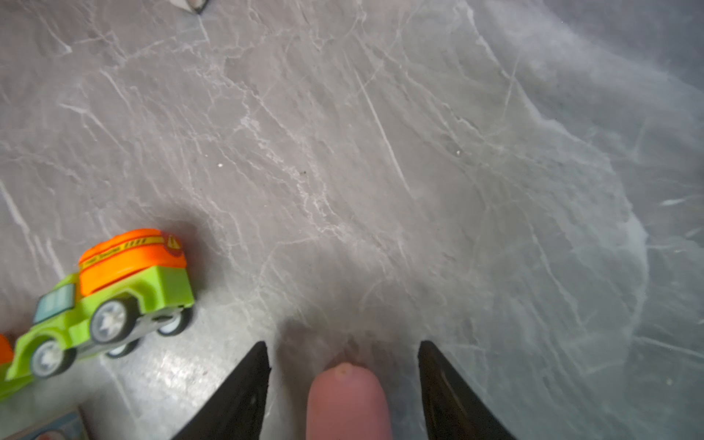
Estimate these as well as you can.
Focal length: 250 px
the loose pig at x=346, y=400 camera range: 3.2 inches.
